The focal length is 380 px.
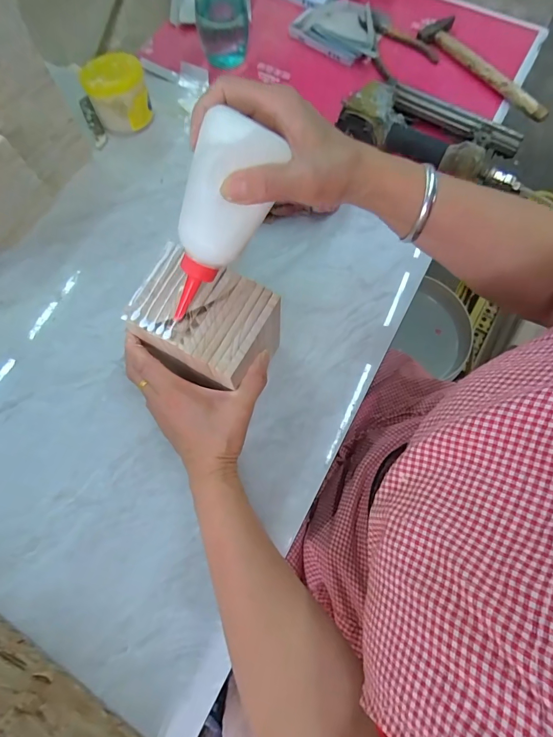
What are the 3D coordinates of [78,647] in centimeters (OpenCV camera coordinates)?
(-17.9, 25.3, 34.8)

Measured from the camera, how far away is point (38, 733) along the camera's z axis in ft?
0.867

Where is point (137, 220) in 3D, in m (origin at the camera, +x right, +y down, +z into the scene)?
(-0.180, -0.192, 0.496)

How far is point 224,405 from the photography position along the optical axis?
0.349m

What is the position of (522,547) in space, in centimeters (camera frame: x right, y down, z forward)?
(11.1, 8.1, 17.3)

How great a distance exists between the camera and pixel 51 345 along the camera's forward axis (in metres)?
0.435

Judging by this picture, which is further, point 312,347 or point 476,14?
point 476,14

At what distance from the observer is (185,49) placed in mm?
616

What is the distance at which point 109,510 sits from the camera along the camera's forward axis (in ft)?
1.253

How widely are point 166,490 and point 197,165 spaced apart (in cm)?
30.0

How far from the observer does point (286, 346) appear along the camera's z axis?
0.447 m

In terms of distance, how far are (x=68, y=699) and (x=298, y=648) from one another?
0.663 ft

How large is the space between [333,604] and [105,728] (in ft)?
0.682

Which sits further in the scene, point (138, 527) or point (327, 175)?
point (138, 527)

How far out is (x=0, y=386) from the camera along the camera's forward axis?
0.420m

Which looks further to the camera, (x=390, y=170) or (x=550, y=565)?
(x=390, y=170)

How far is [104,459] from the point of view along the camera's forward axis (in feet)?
1.304

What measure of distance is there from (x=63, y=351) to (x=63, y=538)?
19.8 centimetres

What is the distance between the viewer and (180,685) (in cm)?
33.8

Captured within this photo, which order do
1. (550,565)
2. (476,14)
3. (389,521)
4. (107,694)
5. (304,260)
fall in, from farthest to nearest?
(476,14)
(304,260)
(107,694)
(389,521)
(550,565)

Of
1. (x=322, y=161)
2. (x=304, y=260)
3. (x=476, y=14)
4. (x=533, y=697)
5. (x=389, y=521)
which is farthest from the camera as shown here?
(x=476, y=14)

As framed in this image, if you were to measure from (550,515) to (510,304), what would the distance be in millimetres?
222

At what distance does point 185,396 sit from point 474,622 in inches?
10.36
